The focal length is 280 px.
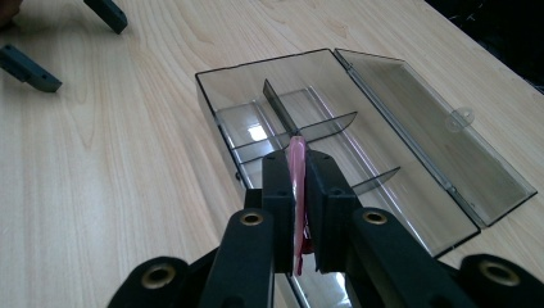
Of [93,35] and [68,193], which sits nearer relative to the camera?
[68,193]

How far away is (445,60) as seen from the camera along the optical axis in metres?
0.345

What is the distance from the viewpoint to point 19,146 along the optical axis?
8.05 inches

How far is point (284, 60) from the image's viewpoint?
23.7cm

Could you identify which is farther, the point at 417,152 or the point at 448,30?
the point at 448,30

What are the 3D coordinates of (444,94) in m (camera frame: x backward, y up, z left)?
(-0.308, 0.067, -0.193)

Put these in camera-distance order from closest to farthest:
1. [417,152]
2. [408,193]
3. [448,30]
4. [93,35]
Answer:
[417,152]
[408,193]
[93,35]
[448,30]

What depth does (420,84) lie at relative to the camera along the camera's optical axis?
1.013 ft

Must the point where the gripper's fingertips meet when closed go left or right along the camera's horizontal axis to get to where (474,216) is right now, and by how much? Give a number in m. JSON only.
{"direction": "right", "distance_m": 0.120}

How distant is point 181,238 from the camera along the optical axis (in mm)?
186

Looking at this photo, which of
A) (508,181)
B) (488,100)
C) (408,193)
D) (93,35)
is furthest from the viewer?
(488,100)

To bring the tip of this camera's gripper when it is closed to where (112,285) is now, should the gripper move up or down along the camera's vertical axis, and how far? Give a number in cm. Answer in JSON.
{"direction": "down", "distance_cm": 7.0}

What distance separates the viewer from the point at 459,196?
18.1cm

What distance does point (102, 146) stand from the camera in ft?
0.704

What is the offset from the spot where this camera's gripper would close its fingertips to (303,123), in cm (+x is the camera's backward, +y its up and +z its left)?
(-14.2, 3.6, -2.1)

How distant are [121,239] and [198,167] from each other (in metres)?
0.071

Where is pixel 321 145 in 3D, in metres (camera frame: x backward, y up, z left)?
(-0.241, 0.008, -0.044)

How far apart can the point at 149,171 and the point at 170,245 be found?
60mm

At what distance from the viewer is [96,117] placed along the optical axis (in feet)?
0.750

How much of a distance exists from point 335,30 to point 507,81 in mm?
219

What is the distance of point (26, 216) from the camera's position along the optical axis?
0.179m

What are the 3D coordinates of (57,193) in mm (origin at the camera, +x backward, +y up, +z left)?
(-190, -26, 147)

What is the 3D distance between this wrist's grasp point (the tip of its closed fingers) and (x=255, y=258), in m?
0.058

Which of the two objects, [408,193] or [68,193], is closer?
[68,193]

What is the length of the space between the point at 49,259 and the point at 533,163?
406 millimetres

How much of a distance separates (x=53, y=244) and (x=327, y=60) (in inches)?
9.81

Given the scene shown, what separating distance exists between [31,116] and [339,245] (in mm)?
260
